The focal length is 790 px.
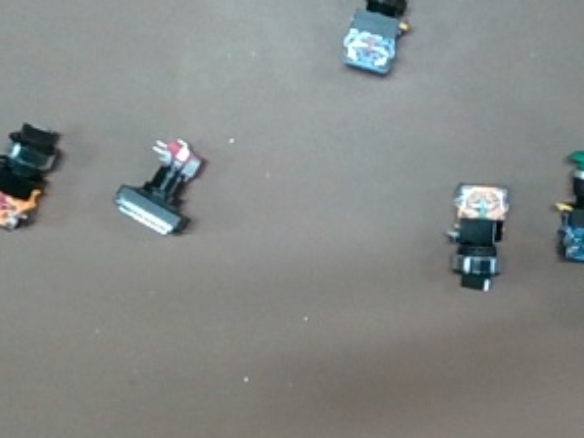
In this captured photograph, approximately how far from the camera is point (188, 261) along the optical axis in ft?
2.000

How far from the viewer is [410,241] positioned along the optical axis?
586 mm

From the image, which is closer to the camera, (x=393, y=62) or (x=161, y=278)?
(x=393, y=62)

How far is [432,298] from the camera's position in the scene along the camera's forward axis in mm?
589

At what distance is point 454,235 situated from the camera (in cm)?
56.9

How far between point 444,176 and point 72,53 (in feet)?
0.959

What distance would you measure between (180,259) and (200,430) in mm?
136

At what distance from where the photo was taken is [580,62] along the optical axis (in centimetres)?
55.5

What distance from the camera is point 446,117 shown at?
0.572 metres

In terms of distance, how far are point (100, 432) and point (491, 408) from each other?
30.7cm

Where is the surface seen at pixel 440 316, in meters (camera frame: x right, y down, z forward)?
(0.113, 0.074, 0.589)

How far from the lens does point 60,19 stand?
60.1 centimetres

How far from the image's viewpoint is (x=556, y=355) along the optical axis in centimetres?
58.1

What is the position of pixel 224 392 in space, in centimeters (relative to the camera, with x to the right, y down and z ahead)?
(-5.1, 13.4, 61.8)

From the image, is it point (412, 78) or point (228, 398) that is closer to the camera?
point (412, 78)

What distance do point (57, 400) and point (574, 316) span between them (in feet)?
1.333

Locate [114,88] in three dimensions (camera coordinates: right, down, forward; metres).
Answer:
(-0.131, -0.098, 0.602)

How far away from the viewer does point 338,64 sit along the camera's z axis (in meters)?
0.578

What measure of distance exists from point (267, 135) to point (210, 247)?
0.096 meters

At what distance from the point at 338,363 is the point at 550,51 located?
0.281 metres
